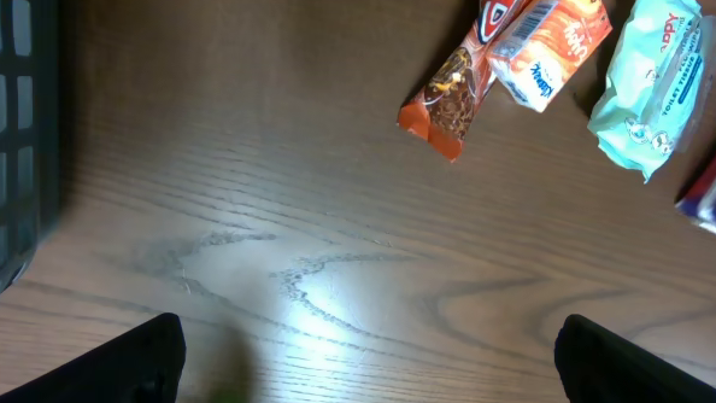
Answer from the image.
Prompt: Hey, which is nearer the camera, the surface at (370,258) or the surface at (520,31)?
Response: surface at (520,31)

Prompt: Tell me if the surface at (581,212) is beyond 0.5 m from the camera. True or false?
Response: False

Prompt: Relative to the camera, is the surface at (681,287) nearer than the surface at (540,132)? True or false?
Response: False

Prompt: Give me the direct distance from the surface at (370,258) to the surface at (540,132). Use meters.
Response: 0.161

